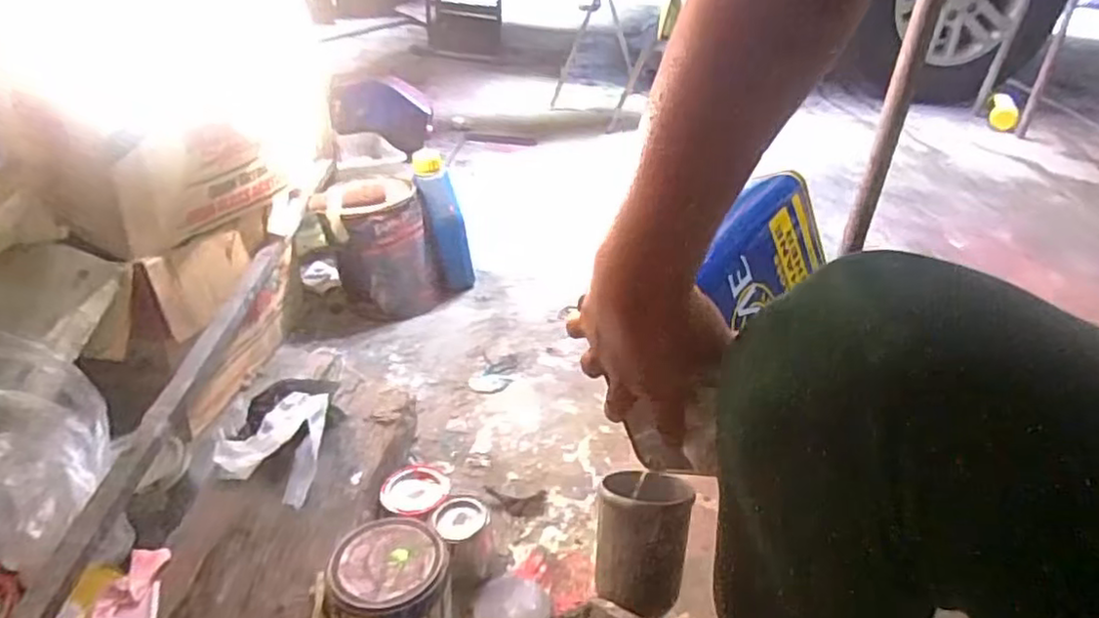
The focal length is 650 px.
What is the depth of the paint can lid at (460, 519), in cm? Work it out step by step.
Opposite edges: (439, 536), (482, 501)
Actual size ≈ 6.0 cm
Size in the image = √((482 - 439)² + (536 - 501)²) = 55 px
Depth = focal length × actual size / size in the image = 650 × 6.0 / 55 = 70.9 cm
